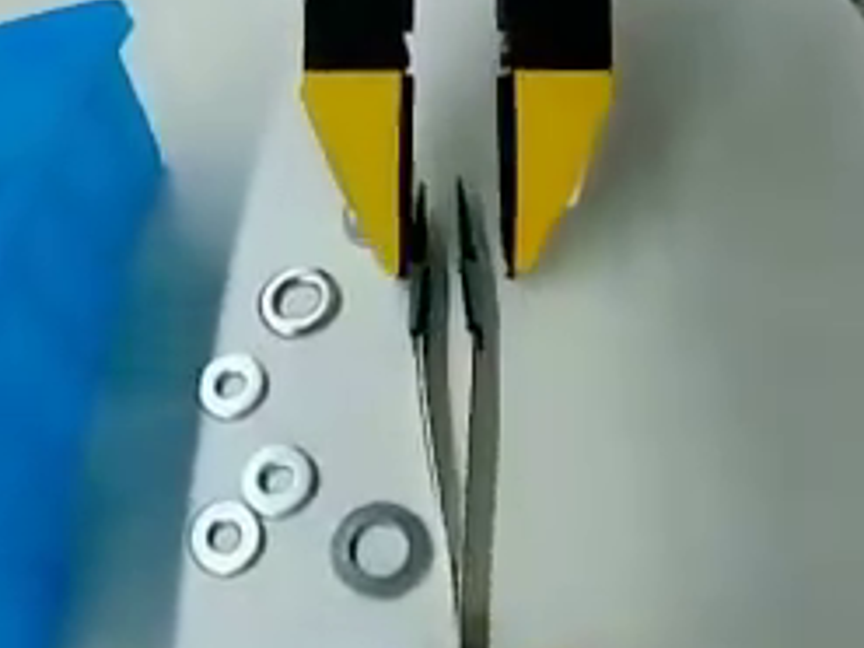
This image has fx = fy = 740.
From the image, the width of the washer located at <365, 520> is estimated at 2 cm.
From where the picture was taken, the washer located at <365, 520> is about 14 cm away.
